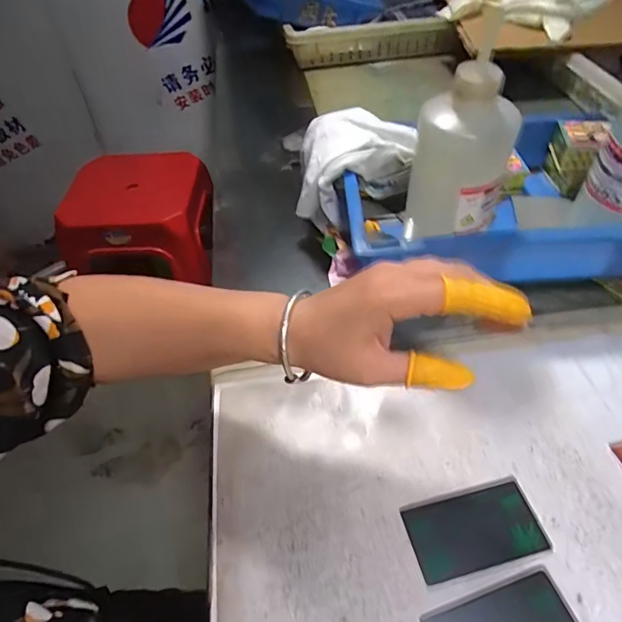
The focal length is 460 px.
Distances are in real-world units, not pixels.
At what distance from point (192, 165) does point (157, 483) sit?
0.82m

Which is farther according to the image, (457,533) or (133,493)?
(133,493)

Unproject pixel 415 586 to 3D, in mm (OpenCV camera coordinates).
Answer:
(64, 170, 285)

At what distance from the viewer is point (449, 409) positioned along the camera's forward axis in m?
0.36

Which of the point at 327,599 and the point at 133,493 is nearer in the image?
the point at 327,599

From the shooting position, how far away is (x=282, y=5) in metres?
0.88

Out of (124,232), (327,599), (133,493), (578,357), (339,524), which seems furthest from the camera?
(133,493)

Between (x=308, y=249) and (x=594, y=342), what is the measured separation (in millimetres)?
295

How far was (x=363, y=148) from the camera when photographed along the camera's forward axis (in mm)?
443

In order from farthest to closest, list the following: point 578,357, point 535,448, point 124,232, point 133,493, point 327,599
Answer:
point 133,493 > point 124,232 > point 578,357 > point 535,448 > point 327,599

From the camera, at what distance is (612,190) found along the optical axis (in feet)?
1.22

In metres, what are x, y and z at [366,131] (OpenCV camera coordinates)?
(0.055, -0.179, 0.459)

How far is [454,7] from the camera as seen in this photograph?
731 mm

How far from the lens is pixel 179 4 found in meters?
1.18

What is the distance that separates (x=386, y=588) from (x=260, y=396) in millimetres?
163

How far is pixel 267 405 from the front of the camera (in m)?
0.37

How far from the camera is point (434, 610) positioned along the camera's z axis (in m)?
0.28

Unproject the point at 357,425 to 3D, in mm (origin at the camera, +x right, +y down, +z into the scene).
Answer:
(36, 89, 360)

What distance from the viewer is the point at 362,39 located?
826 mm

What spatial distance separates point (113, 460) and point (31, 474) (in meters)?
0.19

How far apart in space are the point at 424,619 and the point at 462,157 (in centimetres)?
30.3

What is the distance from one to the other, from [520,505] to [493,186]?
228 millimetres
